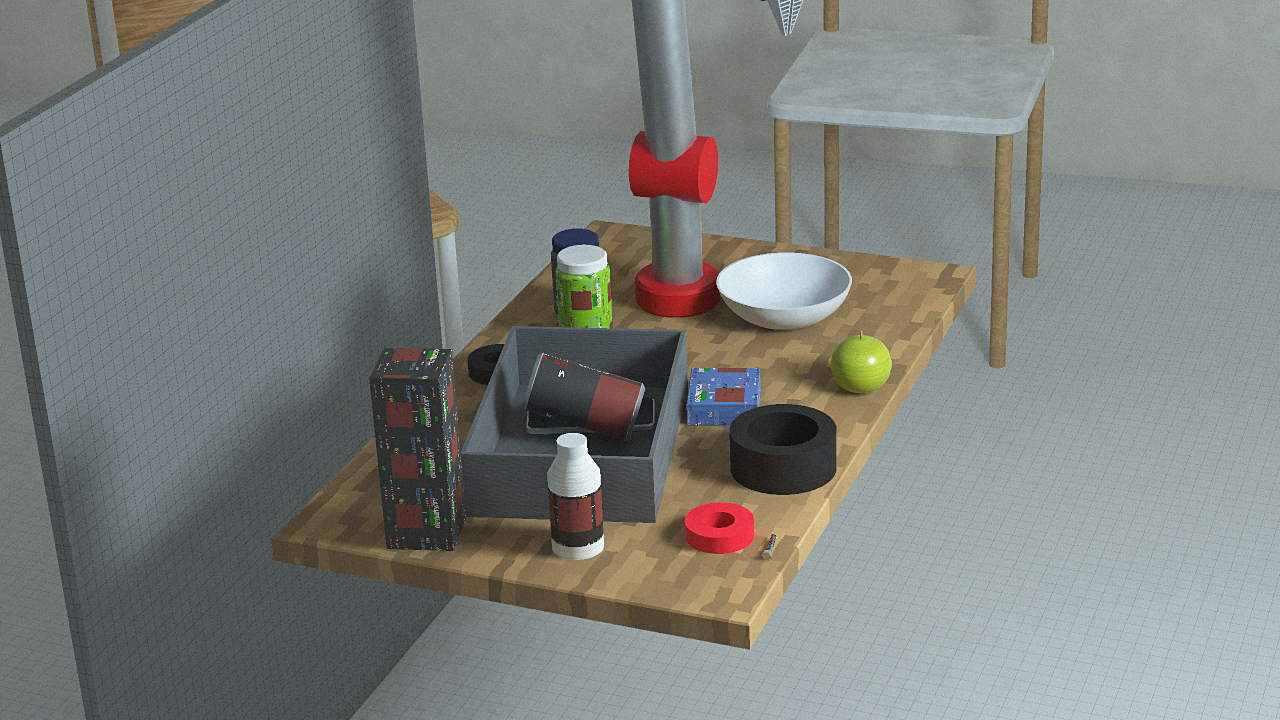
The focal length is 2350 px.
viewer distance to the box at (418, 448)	7.7 feet.
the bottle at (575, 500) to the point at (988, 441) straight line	5.4 feet.
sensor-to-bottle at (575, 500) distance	7.7 feet.
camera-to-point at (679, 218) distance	9.2 feet.
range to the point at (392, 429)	7.7 feet.
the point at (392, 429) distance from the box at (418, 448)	0.1 feet.
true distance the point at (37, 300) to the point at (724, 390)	2.5 feet.
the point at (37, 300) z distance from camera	7.9 feet.
